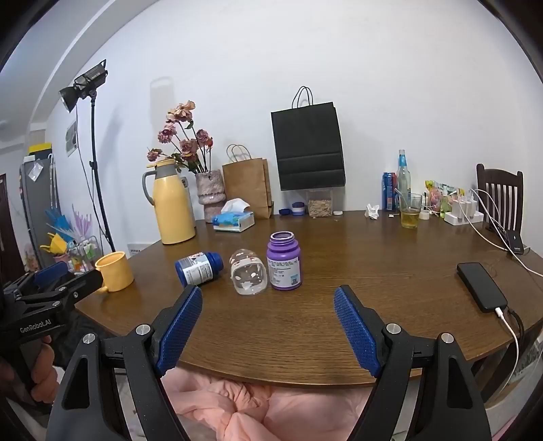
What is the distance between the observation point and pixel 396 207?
776 millimetres

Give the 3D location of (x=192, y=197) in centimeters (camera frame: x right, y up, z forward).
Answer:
(-40.0, 17.0, 103.7)

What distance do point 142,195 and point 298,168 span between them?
1013mm

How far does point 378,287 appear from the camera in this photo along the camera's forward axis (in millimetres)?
333

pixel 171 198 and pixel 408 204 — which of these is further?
pixel 171 198

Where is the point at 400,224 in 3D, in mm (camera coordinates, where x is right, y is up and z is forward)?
(467, 22, 633)

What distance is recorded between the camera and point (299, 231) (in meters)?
0.69

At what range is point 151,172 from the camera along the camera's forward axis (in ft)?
2.15

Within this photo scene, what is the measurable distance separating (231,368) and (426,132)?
106.8 cm

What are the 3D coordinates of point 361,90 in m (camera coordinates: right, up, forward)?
(0.401, 0.603, 0.686)

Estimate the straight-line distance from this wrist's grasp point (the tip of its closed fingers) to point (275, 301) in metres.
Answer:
0.24

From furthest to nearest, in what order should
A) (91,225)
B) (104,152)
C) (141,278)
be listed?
1. (91,225)
2. (104,152)
3. (141,278)

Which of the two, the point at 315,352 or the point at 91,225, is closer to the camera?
the point at 315,352

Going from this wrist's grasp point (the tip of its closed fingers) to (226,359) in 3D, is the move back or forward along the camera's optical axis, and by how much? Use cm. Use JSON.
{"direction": "forward", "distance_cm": 10.4}

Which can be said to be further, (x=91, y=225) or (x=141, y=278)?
(x=91, y=225)

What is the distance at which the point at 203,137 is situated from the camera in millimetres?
758

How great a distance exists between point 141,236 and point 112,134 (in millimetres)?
803

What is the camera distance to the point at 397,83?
618 millimetres

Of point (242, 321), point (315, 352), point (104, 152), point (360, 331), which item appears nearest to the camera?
point (360, 331)

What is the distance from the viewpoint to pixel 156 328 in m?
0.07

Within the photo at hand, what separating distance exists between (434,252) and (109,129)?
1921mm

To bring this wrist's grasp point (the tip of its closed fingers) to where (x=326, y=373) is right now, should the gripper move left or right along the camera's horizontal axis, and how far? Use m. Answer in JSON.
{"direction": "right", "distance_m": 0.067}

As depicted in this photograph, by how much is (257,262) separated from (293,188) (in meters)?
0.50

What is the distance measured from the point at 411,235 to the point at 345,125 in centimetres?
53.2

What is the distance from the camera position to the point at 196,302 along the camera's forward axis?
0.11m

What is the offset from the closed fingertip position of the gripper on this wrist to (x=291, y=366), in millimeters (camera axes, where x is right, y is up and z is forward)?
(27, -129, 84)

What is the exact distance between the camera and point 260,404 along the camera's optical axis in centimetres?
28.6
